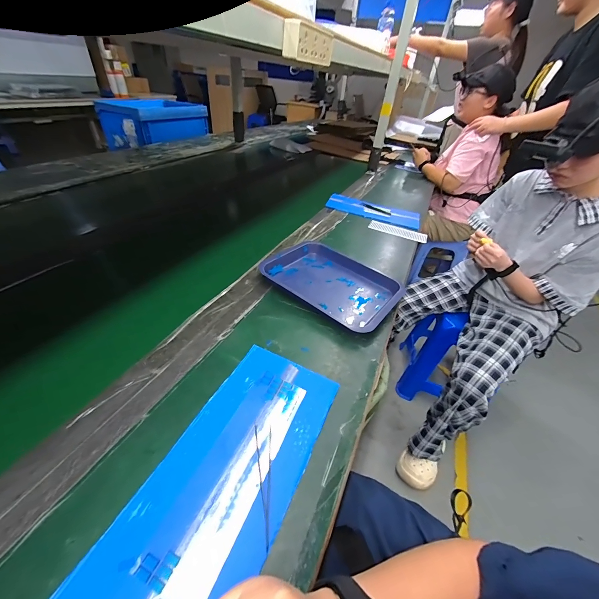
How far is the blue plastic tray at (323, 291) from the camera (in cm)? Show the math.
Edge pixels: (280, 253), (386, 316)
True span ~ 27.8 cm
Span in pixels = sqrt((386 - 280)**2 + (316 - 253)**2) = 123 px
Focal length ~ 280 px
Distance = focal length * true span / span in pixels = 280 * 27.8 / 123 = 63.3 cm
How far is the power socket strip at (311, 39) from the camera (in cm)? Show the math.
Edge pixels: (283, 38), (333, 47)
True span ~ 10.0 cm
Span in pixels = sqrt((333 - 283)**2 + (47 - 38)**2) = 51 px
Distance = focal length * true span / span in pixels = 280 * 10.0 / 51 = 54.9 cm
